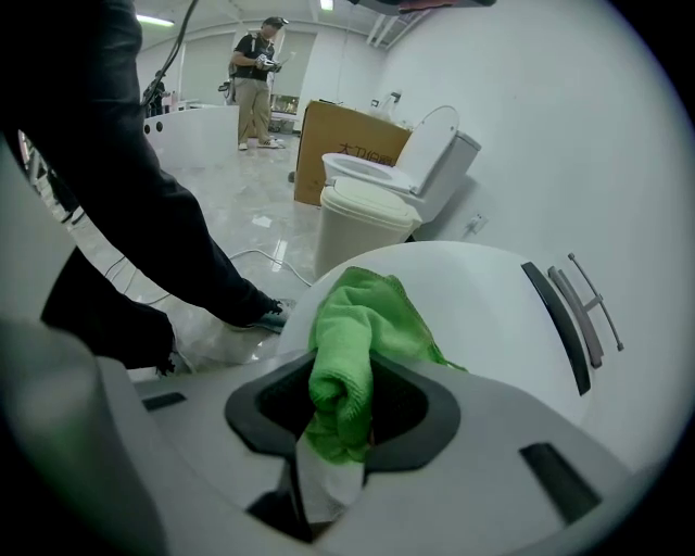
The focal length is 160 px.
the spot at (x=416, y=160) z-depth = 65.3 cm
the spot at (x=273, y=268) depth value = 67.5 cm
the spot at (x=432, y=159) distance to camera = 54.4 cm
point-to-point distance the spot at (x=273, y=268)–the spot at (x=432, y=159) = 81.2 cm
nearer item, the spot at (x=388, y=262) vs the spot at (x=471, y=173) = The spot at (x=388, y=262)
